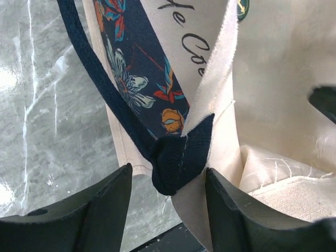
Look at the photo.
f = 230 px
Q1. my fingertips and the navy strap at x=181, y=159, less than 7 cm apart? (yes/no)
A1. yes

